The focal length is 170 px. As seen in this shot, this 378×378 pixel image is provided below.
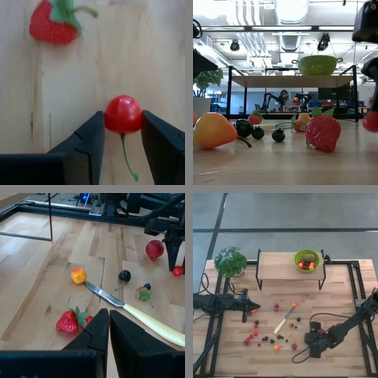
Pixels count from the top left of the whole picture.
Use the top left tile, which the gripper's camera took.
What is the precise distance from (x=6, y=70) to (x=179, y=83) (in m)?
0.130

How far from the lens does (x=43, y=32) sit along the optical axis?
0.380 ft

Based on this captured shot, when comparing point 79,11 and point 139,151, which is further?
point 79,11

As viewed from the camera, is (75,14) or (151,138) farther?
(75,14)

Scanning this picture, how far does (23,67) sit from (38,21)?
36 millimetres

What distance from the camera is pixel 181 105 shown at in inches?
4.72

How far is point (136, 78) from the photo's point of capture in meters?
0.125

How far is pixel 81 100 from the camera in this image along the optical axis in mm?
122

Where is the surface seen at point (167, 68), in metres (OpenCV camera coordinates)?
(0.059, -0.019, 0.126)

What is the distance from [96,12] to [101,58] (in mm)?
40

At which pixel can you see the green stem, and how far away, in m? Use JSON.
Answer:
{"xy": [128, 162], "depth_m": 0.113}

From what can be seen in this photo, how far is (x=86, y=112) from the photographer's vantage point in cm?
12.1

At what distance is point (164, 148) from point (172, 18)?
0.114m

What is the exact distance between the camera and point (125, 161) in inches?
4.47

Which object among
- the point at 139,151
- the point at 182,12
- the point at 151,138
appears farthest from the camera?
the point at 182,12

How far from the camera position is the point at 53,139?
0.387ft

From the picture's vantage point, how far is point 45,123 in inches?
4.73

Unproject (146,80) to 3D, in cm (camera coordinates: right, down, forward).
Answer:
(4.1, -0.9, 12.4)

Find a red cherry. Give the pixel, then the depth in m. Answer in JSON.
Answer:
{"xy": [123, 114], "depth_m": 0.094}
